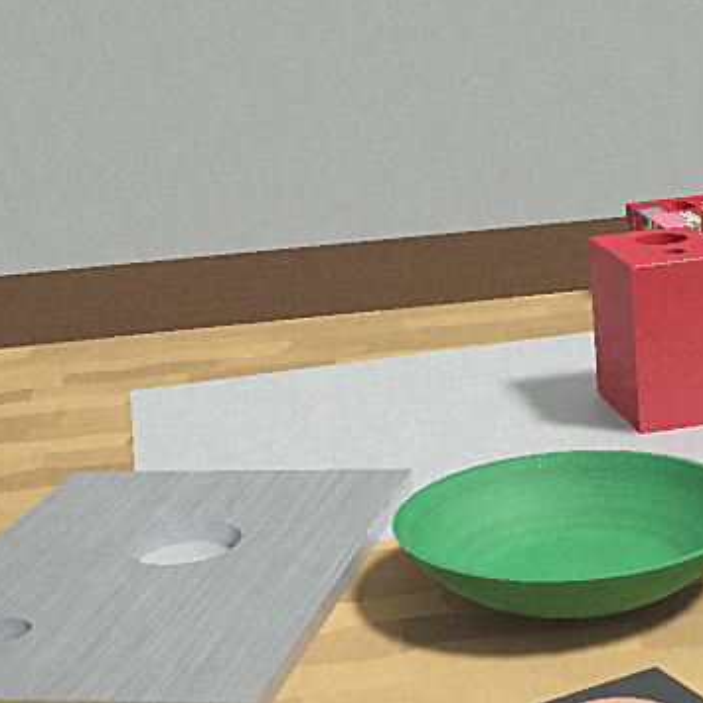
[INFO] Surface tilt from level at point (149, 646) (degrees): 0
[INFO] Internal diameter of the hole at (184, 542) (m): 0.042
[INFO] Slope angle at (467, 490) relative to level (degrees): 56
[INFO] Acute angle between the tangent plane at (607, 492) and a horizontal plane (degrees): 45
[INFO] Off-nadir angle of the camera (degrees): 75
